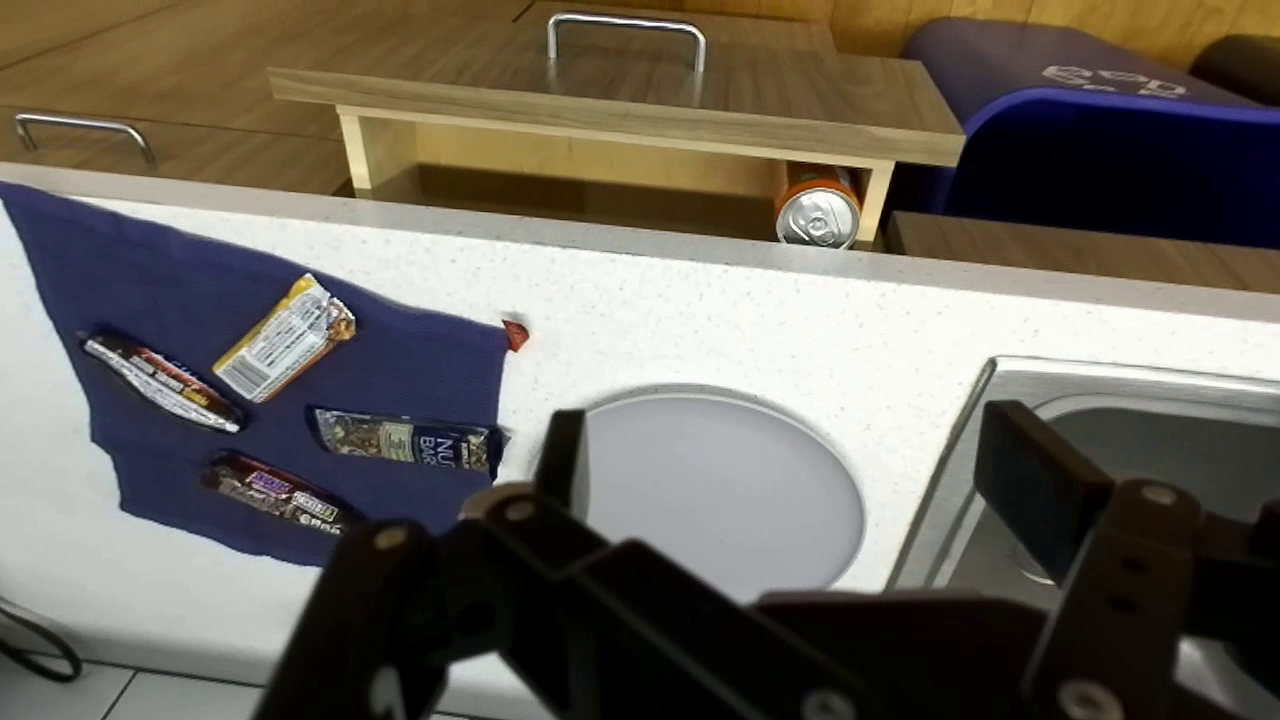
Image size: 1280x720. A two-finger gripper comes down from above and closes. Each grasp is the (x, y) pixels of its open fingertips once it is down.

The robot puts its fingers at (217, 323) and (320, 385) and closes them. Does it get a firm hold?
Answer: Yes

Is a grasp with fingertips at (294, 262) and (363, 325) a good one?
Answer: No

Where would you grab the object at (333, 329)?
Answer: [[252, 306], [327, 367]]

